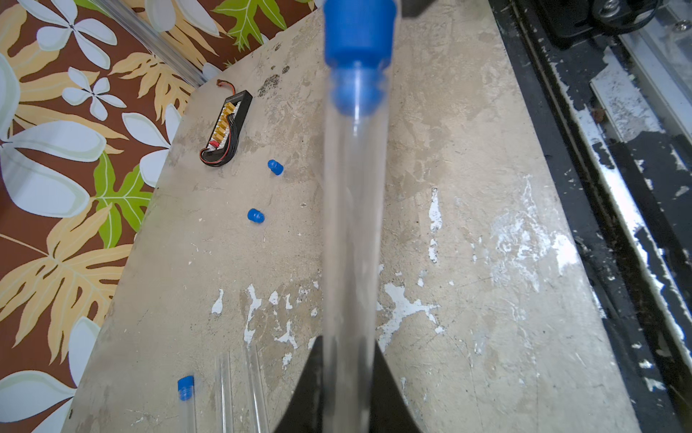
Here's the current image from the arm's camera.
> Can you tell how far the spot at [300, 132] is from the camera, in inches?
14.8 in.
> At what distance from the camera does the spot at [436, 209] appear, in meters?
0.231 m.
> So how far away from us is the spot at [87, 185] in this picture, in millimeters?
483 mm.
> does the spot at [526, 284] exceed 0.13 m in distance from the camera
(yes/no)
Yes.
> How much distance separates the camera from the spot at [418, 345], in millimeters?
197 mm.
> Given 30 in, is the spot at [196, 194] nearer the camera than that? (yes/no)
Yes.
